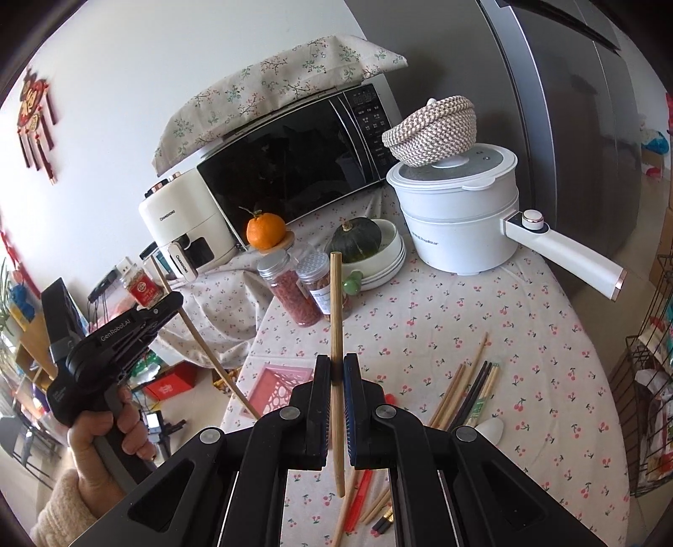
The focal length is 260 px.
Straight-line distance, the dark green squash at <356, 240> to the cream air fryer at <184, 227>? 0.462 meters
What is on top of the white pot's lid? A woven basket
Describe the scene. A gripper holds a wooden stick upright over a table covered with a patterned cloth, where more sticks and utensils lie. Behind it are a microwave, a white air fryer, jars, small pumpkins and a white pot with a long handle. At the left, a hand holds another black gripper device that has a stick in its jaws.
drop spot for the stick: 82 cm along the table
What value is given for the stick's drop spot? The drop spot is given as 82 cm along the table.
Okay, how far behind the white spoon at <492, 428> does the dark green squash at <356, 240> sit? 0.232 meters
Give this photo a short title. Gripping a Chopstick at the Kitchen Table
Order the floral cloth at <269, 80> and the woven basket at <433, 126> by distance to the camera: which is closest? the woven basket
